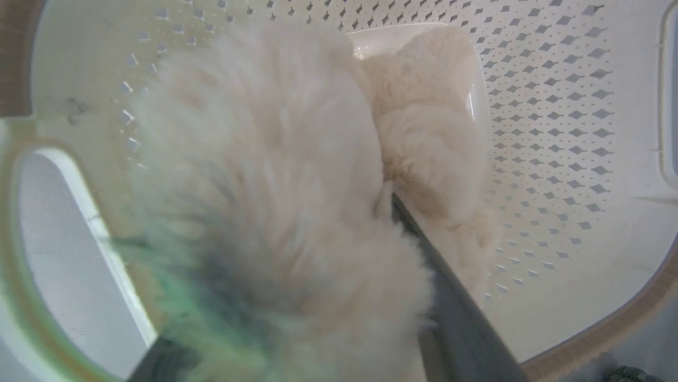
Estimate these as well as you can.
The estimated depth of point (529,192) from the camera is 0.218 m.
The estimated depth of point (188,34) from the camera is 0.133 m.
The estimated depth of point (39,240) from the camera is 0.231 m.
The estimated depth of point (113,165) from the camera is 0.106 m.
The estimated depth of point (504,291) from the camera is 0.173 m.
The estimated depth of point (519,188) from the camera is 0.227 m.
